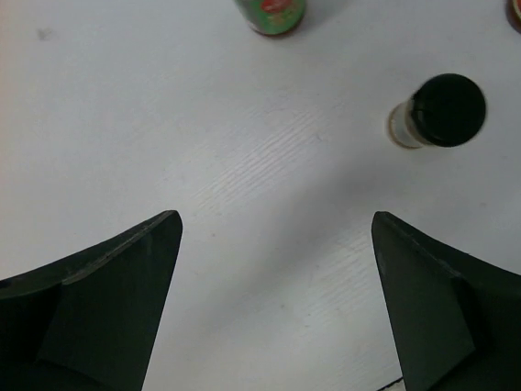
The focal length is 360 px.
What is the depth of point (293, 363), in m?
0.320
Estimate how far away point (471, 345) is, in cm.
6.9
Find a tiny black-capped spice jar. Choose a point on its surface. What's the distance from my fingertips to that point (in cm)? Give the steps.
Where the fingertips would meet: pixel (276, 217), depth ≈ 14.9 cm
Tiny black-capped spice jar: pixel (443, 116), depth ≈ 19.7 cm
Forward = object depth - fingertip depth = 19.7 - 14.9 = 4.8 cm
Right of the fingertips ≈ 9.0 cm
Down from the fingertips ≈ -5.0 cm
Total distance = √(forward² + right² + down²) = √(4.8² + 9.0² + (-5.0)²) = 11.4 cm
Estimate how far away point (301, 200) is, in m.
0.312
